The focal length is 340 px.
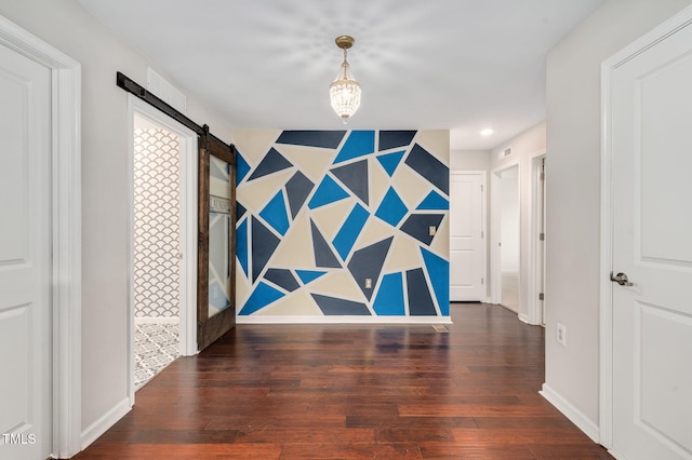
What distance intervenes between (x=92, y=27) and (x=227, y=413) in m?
2.47

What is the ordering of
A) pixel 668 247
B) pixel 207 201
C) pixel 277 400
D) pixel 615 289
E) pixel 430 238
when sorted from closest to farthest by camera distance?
pixel 668 247 < pixel 615 289 < pixel 277 400 < pixel 207 201 < pixel 430 238

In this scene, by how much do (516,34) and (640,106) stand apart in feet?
2.93

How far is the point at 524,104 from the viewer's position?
341 centimetres

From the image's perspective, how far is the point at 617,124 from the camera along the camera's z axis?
1800mm

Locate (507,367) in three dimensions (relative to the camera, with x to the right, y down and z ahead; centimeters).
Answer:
(140, 119, 294)

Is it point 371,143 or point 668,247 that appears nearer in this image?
point 668,247

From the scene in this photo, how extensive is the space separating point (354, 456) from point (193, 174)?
2.72 meters

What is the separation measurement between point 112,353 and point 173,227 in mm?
2303

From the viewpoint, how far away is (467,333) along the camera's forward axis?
3.89 meters

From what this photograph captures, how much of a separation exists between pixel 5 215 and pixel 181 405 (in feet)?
5.06

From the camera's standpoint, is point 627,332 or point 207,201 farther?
point 207,201

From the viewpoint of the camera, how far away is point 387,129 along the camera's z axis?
427cm

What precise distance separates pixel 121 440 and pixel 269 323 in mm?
2377

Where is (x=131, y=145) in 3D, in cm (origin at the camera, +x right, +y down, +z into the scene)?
(-146, -58, 232)

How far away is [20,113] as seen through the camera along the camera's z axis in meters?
1.60

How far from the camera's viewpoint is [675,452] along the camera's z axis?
1.51 metres

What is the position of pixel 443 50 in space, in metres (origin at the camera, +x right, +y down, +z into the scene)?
(0.68, -1.25, 2.37)

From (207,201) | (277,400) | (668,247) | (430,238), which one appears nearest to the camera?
(668,247)

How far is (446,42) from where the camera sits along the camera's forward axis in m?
2.27

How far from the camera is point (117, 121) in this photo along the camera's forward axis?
217 cm

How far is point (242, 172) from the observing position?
14.3 feet
